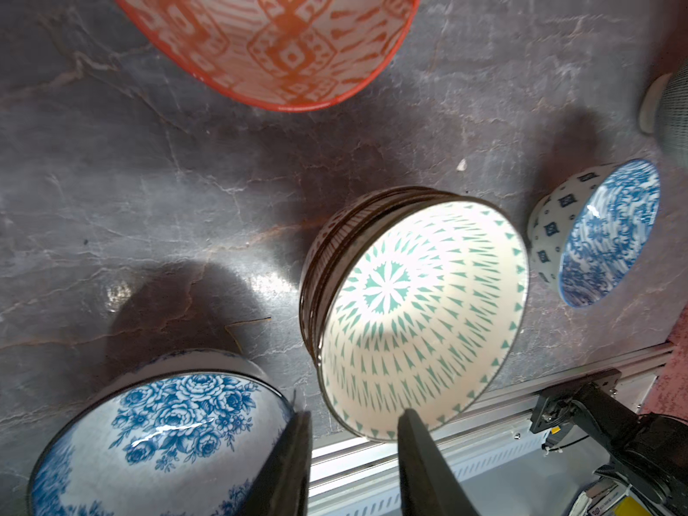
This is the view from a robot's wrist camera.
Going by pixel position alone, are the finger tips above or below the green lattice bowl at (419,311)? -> below
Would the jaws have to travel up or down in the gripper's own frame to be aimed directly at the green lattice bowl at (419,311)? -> down
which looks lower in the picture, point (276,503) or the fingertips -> point (276,503)
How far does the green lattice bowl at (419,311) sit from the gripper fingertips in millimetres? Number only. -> 106
